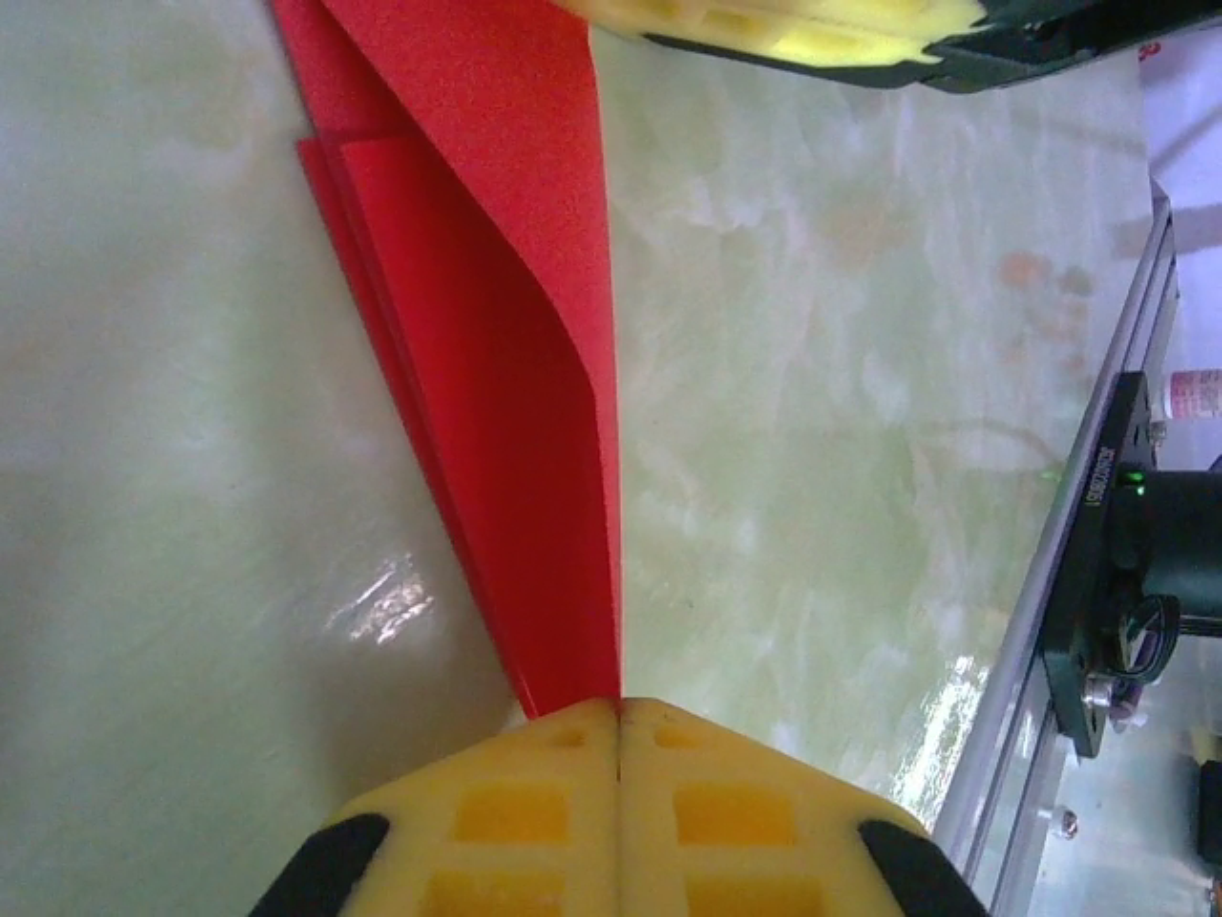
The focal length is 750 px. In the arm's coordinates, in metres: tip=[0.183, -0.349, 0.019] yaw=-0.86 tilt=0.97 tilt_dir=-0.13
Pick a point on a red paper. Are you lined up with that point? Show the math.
Red paper: at (451, 163)
Spot straight below the gripper: (615, 691)
Offset right in the image ≈ -0.027 m
Offset up in the image ≈ 0.060 m
Image right, in the arm's axes = (cos(yaw), sin(yaw)) = (cos(-0.86), sin(-0.86)) = (0.652, -0.758)
Image up, in the arm's axes = (-sin(yaw), cos(yaw)) = (0.758, 0.652)
Move = offset right · image right + offset up · image up = -0.027 · (0.652, -0.758) + 0.060 · (0.758, 0.652) = (0.028, 0.060) m
Goal = tip + move = (0.183, -0.349) + (0.028, 0.060) = (0.211, -0.289) m
Distance to move = √(0.028² + 0.060²) = 0.066 m
Lined up (within 0.02 m)? 0.066 ≥ 0.02, so no
